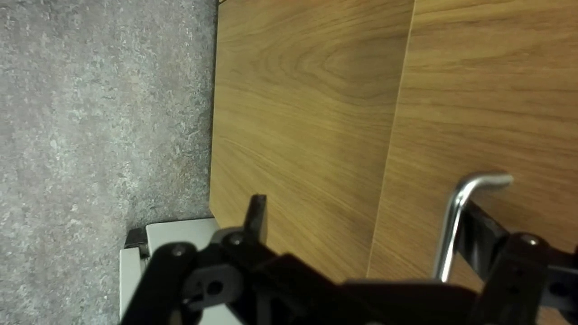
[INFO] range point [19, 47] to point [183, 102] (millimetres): 330
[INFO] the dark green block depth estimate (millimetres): Not in view.
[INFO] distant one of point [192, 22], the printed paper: Printed paper not visible.
